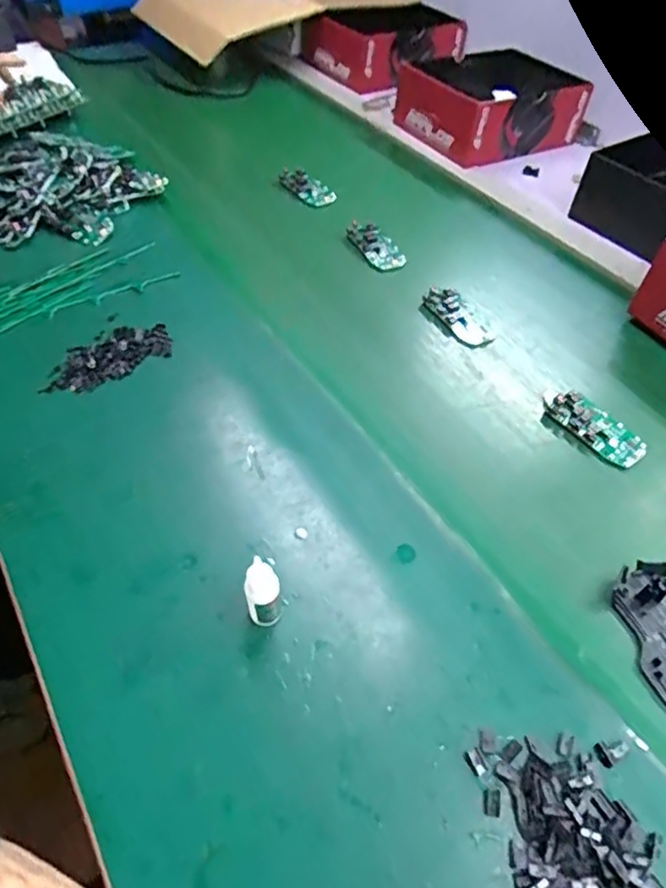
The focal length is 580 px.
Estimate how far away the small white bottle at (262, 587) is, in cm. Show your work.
Edges: (258, 555), (264, 627)
Actual span ≈ 4.7 cm
Span in pixels = √((264 - 258)² + (627 - 555)²) = 72 px
Depth = focal length × actual span / span in pixels = 580 × 4.7 / 72 = 37.9 cm
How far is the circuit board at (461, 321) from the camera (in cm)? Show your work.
Edges: (430, 288), (487, 345)
Actual span ≈ 8.9 cm
Span in pixels = √((487 - 430)² + (345 - 288)²) = 81 px
Depth = focal length × actual span / span in pixels = 580 × 8.9 / 81 = 63.7 cm
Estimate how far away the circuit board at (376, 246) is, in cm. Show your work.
Edges: (352, 222), (397, 270)
Actual span ≈ 8.3 cm
Span in pixels = √((397 - 352)² + (270 - 222)²) = 66 px
Depth = focal length × actual span / span in pixels = 580 × 8.3 / 66 = 72.9 cm
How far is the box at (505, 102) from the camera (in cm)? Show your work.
Edges: (392, 117), (593, 87)
Actual span ≈ 32.7 cm
Span in pixels = √((593 - 392)² + (117 - 87)²) = 203 px
Depth = focal length × actual span / span in pixels = 580 × 32.7 / 203 = 93.4 cm
